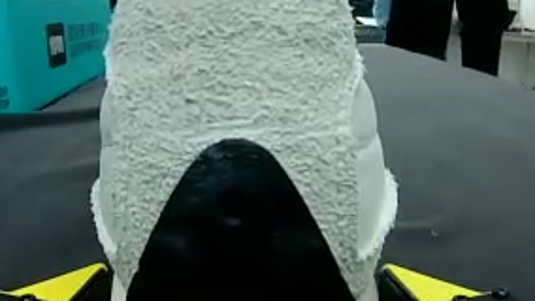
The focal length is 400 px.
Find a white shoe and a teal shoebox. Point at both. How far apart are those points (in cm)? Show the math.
White shoe: at (232, 42), depth ≈ 8.1 cm
Teal shoebox: at (6, 51), depth ≈ 35.8 cm
Gap in the image plane ≈ 25.6 cm
Depth gap = 35.8 - 8.1 = 27.7 cm
Straight-line distance = √(gap in the image plane² + depth gap²) = √(25.6² + 27.7²) = 37.7 cm
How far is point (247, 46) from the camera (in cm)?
8.1
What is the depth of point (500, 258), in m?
0.139
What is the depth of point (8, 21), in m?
0.351
